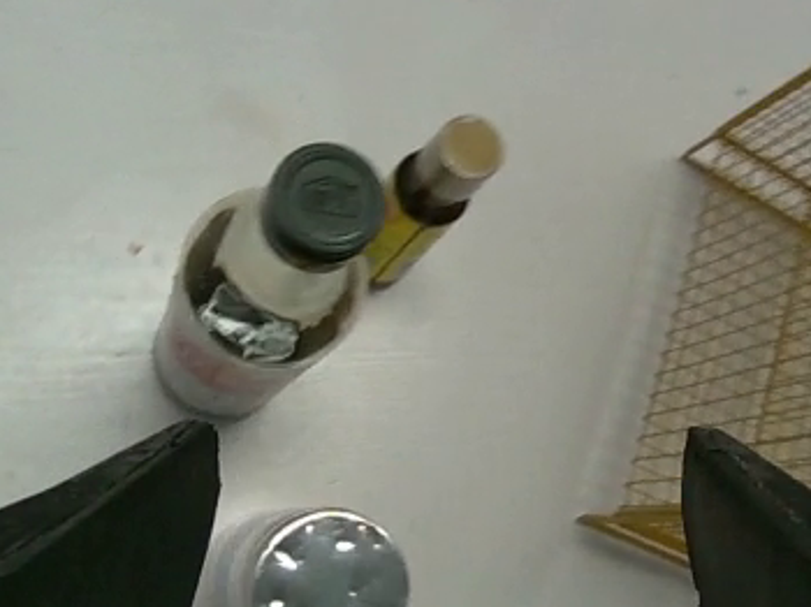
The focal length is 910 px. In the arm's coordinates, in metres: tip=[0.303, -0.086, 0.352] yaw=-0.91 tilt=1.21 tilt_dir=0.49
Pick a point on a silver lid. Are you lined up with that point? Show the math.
Silver lid: pixel (323, 591)
Going straight down, the gripper lands at: (189, 550)
Offset right in the picture ≈ 0.029 m
Offset up in the picture ≈ -0.021 m
Picture right, in the arm's axes = (cos(yaw), sin(yaw)) = (cos(-0.91), sin(-0.91)) = (0.614, -0.790)
Picture up, in the arm's axes = (-sin(yaw), cos(yaw)) = (0.790, 0.614)
Move = offset right × picture right + offset up × picture up = 0.029 × (0.614, -0.790) + (-0.021) × (0.790, 0.614) = (0.001, -0.036) m
New position = tip + move = (0.303, -0.086) + (0.001, -0.036) = (0.304, -0.122) m
Length of the move = √(0.001² + (-0.036)²) = 0.036 m
Lined up (within 0.02 m)? 0.036 ≥ 0.02, so no
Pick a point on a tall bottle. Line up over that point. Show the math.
Tall bottle: pixel (260, 281)
Going straight down, the gripper lands at: (189, 550)
Offset right in the picture ≈ -0.008 m (measured in the arm's xy plane; from this camera angle, the point appears right of the landing spot)
Offset up in the picture ≈ 0.071 m
Picture right, in the arm's axes = (cos(yaw), sin(yaw)) = (cos(-0.91), sin(-0.91)) = (0.614, -0.790)
Picture up, in the arm's axes = (-sin(yaw), cos(yaw)) = (0.790, 0.614)
Move = offset right × picture right + offset up × picture up = -0.008 × (0.614, -0.790) + 0.071 × (0.790, 0.614) = (0.051, 0.050) m
New position = tip + move = (0.303, -0.086) + (0.051, 0.050) = (0.354, -0.036) m
Length of the move = √(0.051² + 0.050²) = 0.071 m
Already lined up (within 0.02 m)? 0.071 ≥ 0.02, so no
